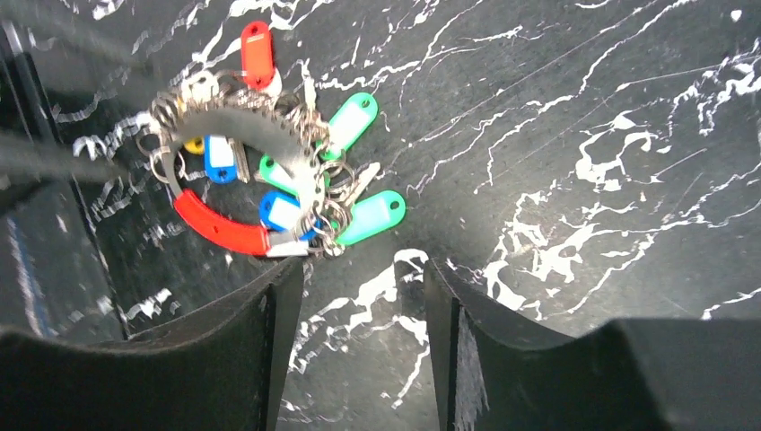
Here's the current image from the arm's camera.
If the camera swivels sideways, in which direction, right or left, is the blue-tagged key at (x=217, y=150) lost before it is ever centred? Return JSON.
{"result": "right"}
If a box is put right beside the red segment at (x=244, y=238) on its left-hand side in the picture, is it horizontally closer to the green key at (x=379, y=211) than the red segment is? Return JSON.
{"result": "no"}
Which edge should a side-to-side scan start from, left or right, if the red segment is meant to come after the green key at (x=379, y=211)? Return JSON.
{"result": "right"}
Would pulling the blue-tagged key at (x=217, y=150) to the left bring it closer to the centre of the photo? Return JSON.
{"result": "no"}
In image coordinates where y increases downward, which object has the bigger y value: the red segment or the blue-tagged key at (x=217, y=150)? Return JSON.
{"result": "the red segment"}
